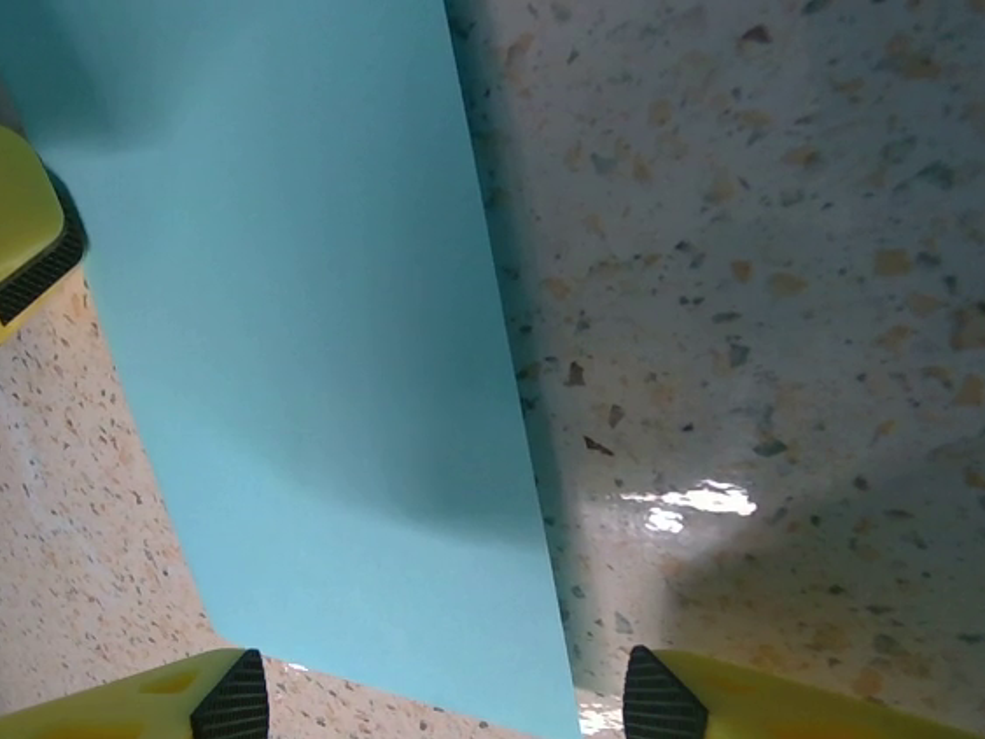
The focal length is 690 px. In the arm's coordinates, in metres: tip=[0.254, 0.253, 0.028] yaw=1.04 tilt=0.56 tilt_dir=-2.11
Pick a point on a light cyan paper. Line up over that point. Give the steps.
Light cyan paper: at (265, 158)
Going straight down, the gripper lands at: (516, 594)
Error right in the image ≈ -0.043 m
Error up in the image ≈ 0.063 m
Image right, in the arm's axes = (cos(yaw), sin(yaw)) = (cos(1.04), sin(1.04)) = (0.506, 0.862)
Image up, in the arm's axes = (-sin(yaw), cos(yaw)) = (-0.862, 0.506)
Move = error right · image right + error up · image up = -0.043 · (0.506, 0.862) + 0.063 · (-0.862, 0.506) = (-0.076, -0.005) m
New position = tip + move = (0.254, 0.253) + (-0.076, -0.005) = (0.178, 0.248) m
Length of the move = √((-0.076)² + (-0.005)²) = 0.076 m
Lined up before moving (within 0.02 m)? 0.076 ≥ 0.02, so no
